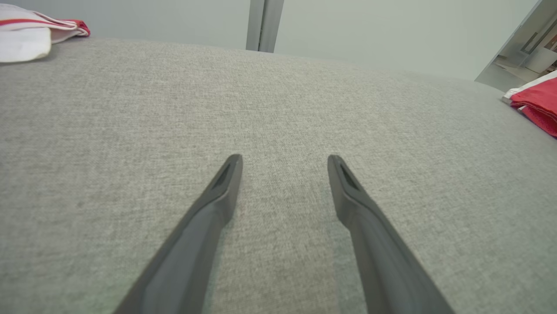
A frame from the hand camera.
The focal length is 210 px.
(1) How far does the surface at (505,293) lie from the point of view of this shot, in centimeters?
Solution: about 9.2 cm
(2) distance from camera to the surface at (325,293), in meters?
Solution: about 0.078 m
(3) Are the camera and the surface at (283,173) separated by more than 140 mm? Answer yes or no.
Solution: no
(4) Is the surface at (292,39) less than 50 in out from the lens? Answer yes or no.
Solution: yes
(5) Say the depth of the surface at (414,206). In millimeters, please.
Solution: about 117 mm
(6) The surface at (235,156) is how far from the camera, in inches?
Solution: about 3.9 in
